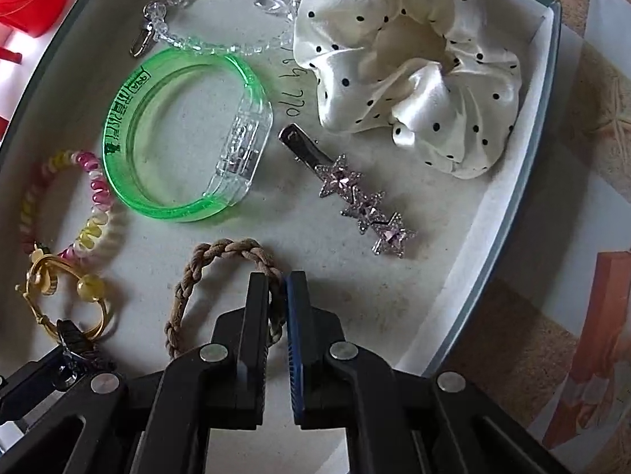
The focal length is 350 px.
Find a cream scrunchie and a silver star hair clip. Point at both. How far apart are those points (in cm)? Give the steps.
Cream scrunchie: pixel (443, 90), depth ≈ 9.5 cm
Silver star hair clip: pixel (363, 206), depth ≈ 12.1 cm
Gap across the image ≈ 4.1 cm
Depth gap = 12.1 − 9.5 = 2.6 cm
Straight-line distance = √(gap across the image² + depth gap²) = √(4.1² + 2.6²) = 4.9 cm
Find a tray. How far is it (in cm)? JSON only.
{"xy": [404, 309], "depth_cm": 12.0}
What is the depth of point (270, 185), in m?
0.137
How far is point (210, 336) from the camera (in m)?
0.135
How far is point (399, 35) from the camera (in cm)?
11.0
